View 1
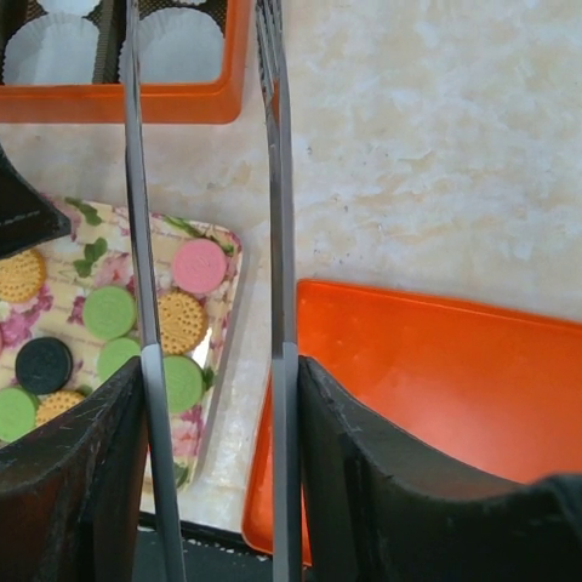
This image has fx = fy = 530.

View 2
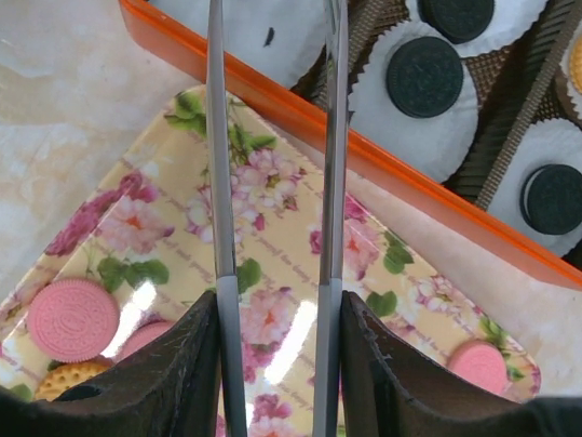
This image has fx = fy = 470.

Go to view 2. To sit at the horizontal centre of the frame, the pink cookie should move right.
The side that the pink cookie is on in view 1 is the left.
